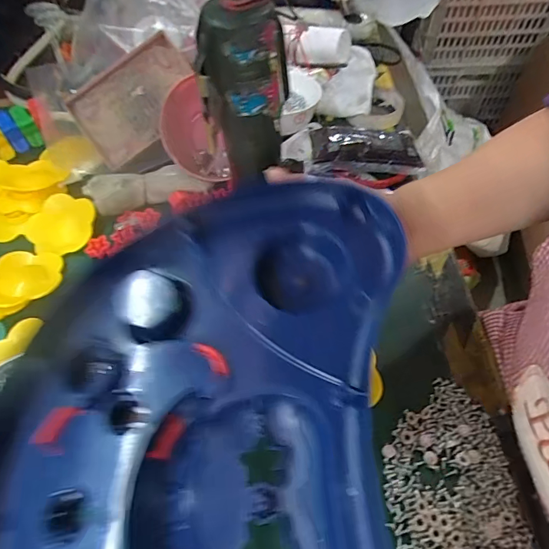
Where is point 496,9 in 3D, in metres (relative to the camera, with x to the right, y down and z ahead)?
(0.653, -0.778, 1.161)

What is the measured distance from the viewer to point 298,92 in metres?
0.540

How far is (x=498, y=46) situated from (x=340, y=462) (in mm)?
1480

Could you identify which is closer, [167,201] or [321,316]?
[321,316]

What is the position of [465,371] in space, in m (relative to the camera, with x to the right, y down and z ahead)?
(0.170, 0.087, 0.353)

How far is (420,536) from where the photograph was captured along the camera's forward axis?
0.924ft

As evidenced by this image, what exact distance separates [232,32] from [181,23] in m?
0.350

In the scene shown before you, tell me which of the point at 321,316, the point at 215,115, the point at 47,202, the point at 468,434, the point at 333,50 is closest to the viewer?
the point at 321,316

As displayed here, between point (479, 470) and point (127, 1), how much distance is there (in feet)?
2.004

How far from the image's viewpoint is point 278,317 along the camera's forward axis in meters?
0.220

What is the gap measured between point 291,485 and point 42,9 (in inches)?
29.96

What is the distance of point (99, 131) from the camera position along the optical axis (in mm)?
497

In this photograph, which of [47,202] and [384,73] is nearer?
[47,202]

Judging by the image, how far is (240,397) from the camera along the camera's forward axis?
0.668 ft

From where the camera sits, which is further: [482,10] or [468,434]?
[482,10]

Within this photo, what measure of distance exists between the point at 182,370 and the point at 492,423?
26.3 cm

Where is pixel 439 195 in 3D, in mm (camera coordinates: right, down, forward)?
(121, -58, 290)

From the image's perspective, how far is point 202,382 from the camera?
208mm

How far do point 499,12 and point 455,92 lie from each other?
0.785 feet

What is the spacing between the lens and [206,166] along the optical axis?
50.3 cm

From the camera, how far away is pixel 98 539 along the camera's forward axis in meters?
0.180

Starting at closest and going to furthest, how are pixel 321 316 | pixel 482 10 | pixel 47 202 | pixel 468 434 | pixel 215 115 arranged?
1. pixel 321 316
2. pixel 215 115
3. pixel 468 434
4. pixel 47 202
5. pixel 482 10

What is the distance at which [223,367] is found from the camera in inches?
8.29
